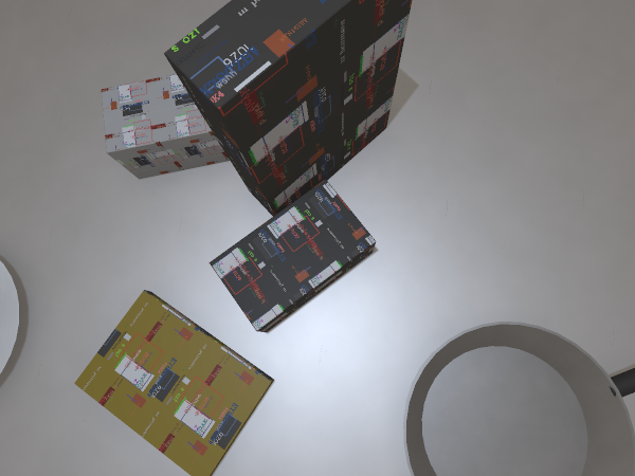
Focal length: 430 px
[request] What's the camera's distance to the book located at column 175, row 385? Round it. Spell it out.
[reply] Fifty centimetres.
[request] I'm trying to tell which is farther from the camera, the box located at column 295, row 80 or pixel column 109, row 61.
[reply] Pixel column 109, row 61.
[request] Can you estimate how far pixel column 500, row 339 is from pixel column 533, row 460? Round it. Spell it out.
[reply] Fourteen centimetres.
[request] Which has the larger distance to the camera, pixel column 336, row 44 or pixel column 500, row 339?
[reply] Pixel column 500, row 339.
